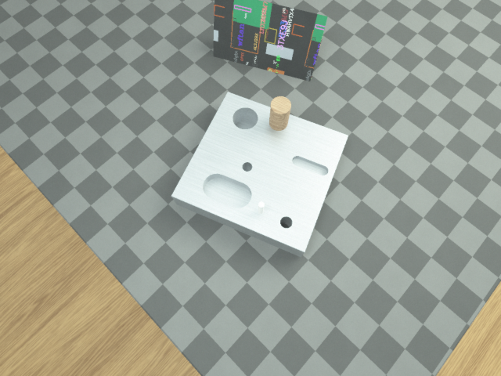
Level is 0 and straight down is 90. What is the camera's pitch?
69°.
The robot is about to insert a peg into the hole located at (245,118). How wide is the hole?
1.3 inches.
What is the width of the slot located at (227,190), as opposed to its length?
1.3 inches.
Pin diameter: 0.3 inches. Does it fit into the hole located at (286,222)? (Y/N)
Y.
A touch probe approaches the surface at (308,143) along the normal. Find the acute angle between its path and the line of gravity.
0°.
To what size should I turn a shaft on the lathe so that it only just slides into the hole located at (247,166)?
0.5 inches.
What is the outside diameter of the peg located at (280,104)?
1.0 inches.
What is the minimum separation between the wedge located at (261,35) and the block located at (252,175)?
3.0 inches.
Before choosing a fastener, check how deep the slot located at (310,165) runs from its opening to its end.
0.3 inches.
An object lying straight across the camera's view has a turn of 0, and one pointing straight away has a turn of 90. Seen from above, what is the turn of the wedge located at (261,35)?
18°.
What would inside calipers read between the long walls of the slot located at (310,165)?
0.5 inches.
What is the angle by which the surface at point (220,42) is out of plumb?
20°.
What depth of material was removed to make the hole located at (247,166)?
0.9 inches.
